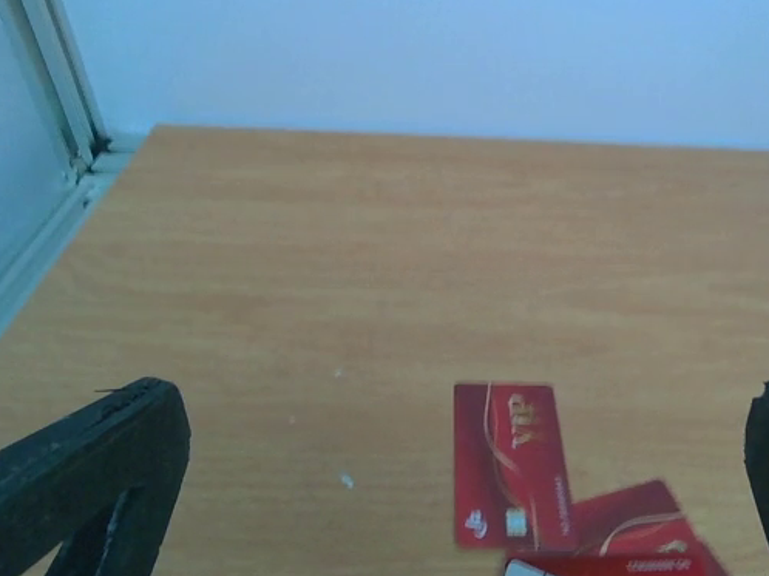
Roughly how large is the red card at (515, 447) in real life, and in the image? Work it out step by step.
Real size ≈ 8.1 cm
Edge pixels: (515, 385), (515, 548)
Size in pixels = 548 - 385 = 163 px
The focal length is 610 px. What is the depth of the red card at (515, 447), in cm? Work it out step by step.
Depth = focal length * real size / size in pixels = 610 * 8.1 / 163 = 30.3 cm
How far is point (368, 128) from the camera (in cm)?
53.3
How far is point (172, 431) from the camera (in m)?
0.090
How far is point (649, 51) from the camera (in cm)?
48.8
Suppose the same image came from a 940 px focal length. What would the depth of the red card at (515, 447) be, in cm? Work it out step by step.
Depth = focal length * real size / size in pixels = 940 * 8.1 / 163 = 46.7 cm
